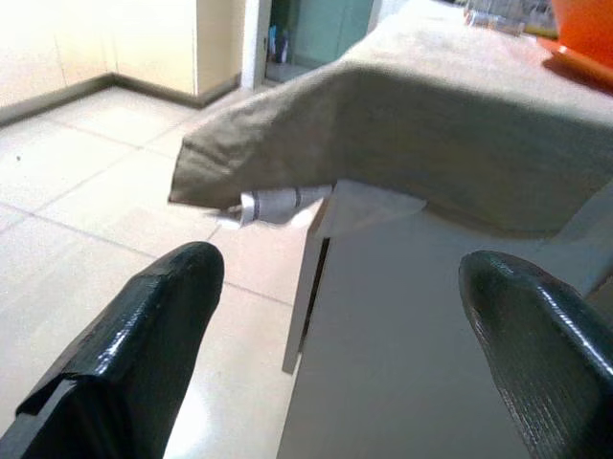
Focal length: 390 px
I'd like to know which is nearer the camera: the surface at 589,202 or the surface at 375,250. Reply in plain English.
When the surface at 589,202 and the surface at 375,250 are compared by distance to the camera, the closer is the surface at 589,202.
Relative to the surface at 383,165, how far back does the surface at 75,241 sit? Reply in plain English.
The camera's distance to the surface at 75,241 is greater than its distance to the surface at 383,165 by 838 millimetres.
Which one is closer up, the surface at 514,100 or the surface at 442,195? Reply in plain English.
From the camera's viewpoint, the closer of the surface at 514,100 and the surface at 442,195 is the surface at 514,100.
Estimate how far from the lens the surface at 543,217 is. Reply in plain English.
The surface at 543,217 appears at a camera distance of 267 millimetres.
